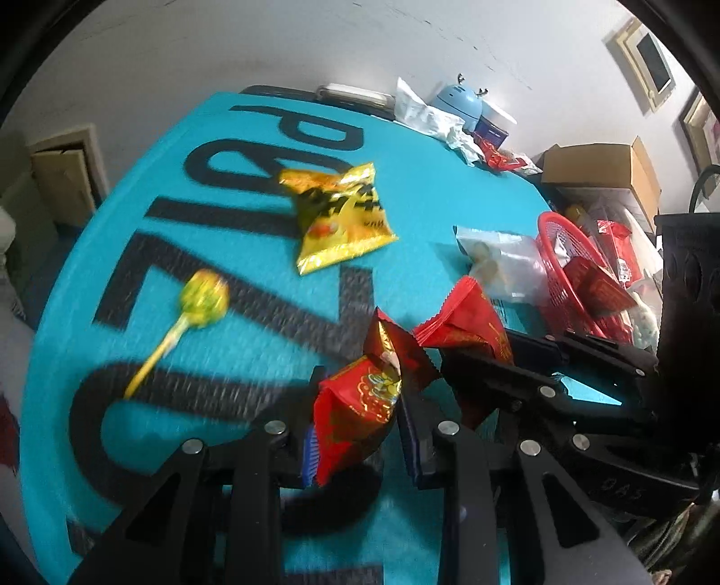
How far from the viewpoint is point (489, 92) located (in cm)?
35.6

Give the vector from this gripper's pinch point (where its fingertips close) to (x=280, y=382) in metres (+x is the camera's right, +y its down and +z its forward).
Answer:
(-0.040, 0.005, 0.003)

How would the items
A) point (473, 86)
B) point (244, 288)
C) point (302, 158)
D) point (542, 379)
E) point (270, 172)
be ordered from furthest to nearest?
point (473, 86) → point (302, 158) → point (270, 172) → point (244, 288) → point (542, 379)

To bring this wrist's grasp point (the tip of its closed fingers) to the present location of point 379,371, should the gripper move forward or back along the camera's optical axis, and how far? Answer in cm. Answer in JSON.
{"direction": "back", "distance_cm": 2.3}

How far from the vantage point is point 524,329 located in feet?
0.71

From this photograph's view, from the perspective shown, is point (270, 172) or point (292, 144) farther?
point (292, 144)

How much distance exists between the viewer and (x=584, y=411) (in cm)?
6.8

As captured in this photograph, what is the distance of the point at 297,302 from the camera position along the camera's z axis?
0.523ft

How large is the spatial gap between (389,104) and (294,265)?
356 mm

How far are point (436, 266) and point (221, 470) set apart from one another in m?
0.20

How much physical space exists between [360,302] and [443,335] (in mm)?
69

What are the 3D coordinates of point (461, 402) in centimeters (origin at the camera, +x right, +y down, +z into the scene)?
(4.7, 4.5, 11.6)

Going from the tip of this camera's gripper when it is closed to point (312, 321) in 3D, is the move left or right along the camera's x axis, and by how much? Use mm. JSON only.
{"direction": "left", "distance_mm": 26}

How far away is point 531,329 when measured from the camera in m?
0.22

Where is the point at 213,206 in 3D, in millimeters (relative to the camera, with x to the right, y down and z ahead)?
(-106, -71, 173)

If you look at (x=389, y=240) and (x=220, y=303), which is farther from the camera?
(x=389, y=240)

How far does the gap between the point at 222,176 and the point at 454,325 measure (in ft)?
0.68

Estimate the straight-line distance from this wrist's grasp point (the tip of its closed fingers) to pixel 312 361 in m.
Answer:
0.03

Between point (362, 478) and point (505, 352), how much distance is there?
9.3 centimetres

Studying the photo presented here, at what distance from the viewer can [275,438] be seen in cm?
7.2

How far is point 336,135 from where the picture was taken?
0.28 m

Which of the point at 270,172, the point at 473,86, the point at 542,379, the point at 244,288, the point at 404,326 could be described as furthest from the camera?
the point at 473,86

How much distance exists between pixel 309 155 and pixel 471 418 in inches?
10.16

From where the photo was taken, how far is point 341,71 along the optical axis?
0.35 meters

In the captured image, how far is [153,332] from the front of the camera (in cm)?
11.9

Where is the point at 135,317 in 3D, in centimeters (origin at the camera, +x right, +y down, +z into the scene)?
(-12.5, 0.8, 11.8)

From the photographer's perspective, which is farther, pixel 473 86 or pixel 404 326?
pixel 473 86
